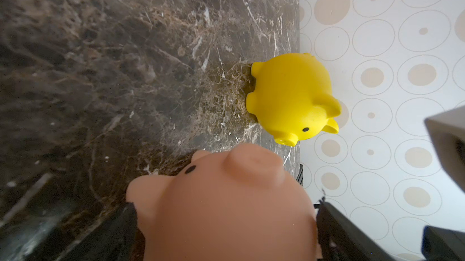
> Answer farther or closer: relative to the camera, which way must the yellow piggy bank move to reach the pink pig?
closer
> Tell me: left or right, which way does the yellow piggy bank have to move in this photo to be in line with the gripper?
left
> Compared to the pink pig, is the yellow piggy bank down or up on screen?
up
